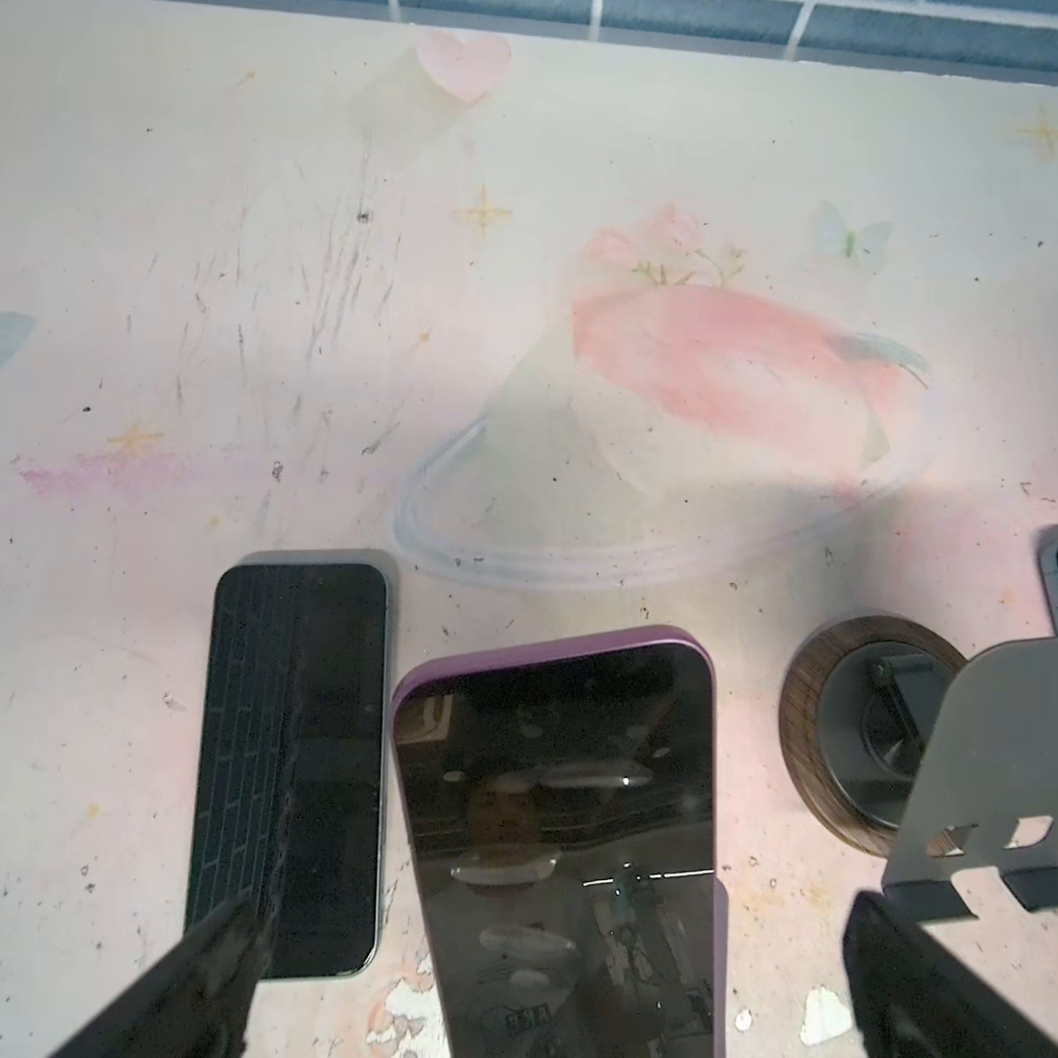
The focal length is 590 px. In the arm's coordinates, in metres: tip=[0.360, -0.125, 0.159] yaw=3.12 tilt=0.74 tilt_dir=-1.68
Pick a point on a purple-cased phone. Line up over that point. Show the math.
Purple-cased phone: pixel (554, 808)
Spot straight below the gripper: (527, 872)
Offset right in the image: about 0.006 m
Offset up in the image: about 0.013 m
Image right, in the arm's axes = (cos(yaw), sin(yaw)) = (cos(3.12), sin(3.12)) = (-1.000, 0.022)
Image up, in the arm's axes = (-sin(yaw), cos(yaw)) = (-0.022, -1.000)
Move = offset right * image right + offset up * image up = 0.006 * (-1.000, 0.022) + 0.013 * (-0.022, -1.000) = (-0.006, -0.013) m
Goal = tip + move = (0.360, -0.125) + (-0.006, -0.013) = (0.354, -0.138) m
Distance to move = sqrt((-0.006)^2 + (-0.013)^2) = 0.014 m
Lined up before moving (within 0.02 m)? 0.014 < 0.02, so yes
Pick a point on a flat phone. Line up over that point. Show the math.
Flat phone: pixel (291, 761)
Spot straight below the gripper: (527, 872)
Offset right in the image: about -0.087 m
Offset up in the image: about 0.022 m
Image right, in the arm's axes = (cos(yaw), sin(yaw)) = (cos(3.12), sin(3.12)) = (-1.000, 0.022)
Image up, in the arm's axes = (-sin(yaw), cos(yaw)) = (-0.022, -1.000)
Move = offset right * image right + offset up * image up = -0.087 * (-1.000, 0.022) + 0.022 * (-0.022, -1.000) = (0.087, -0.024) m
Goal = tip + move = (0.360, -0.125) + (0.087, -0.024) = (0.447, -0.149) m
Distance to move = sqrt(0.087^2 + (-0.024)^2) = 0.090 m
Lined up before moving (within 0.02 m)? 0.090 >= 0.02, so no
